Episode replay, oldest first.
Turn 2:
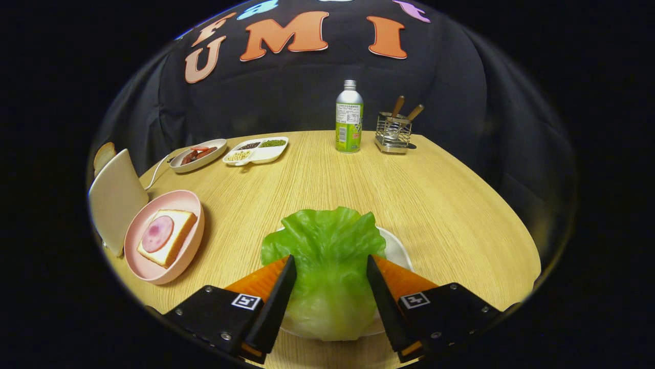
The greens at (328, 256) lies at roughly 14 cm from the camera.
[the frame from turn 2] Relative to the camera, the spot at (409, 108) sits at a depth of 59 cm.
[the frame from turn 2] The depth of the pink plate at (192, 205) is 20 cm.
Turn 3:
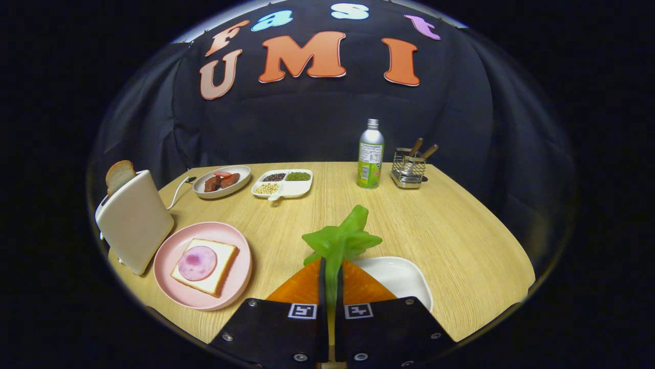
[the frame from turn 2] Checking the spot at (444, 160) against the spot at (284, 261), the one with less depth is the spot at (284, 261).
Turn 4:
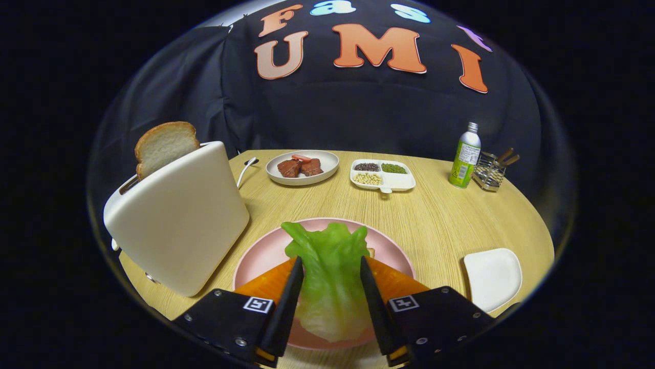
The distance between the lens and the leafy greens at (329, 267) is 14 cm.
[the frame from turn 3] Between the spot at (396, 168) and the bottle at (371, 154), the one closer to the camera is the bottle at (371, 154).
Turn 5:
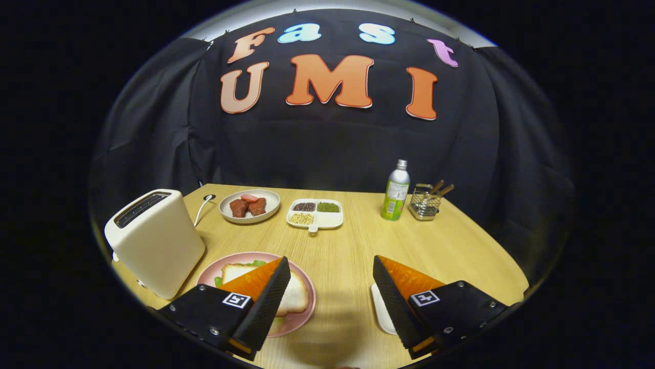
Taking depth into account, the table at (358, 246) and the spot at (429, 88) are 81 cm apart.
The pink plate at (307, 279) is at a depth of 24 cm.
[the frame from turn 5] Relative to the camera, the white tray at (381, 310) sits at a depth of 19 cm.
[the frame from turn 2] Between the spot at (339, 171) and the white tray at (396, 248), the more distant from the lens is the spot at (339, 171).
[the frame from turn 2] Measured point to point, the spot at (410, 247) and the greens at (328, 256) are 10 cm apart.
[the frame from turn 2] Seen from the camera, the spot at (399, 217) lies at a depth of 22 cm.
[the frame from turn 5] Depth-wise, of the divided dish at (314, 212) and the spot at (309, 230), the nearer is the spot at (309, 230).
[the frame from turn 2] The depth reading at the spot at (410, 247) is 17 cm.
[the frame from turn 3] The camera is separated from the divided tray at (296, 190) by 43 cm.
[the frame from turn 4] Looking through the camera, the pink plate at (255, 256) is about 18 cm away.
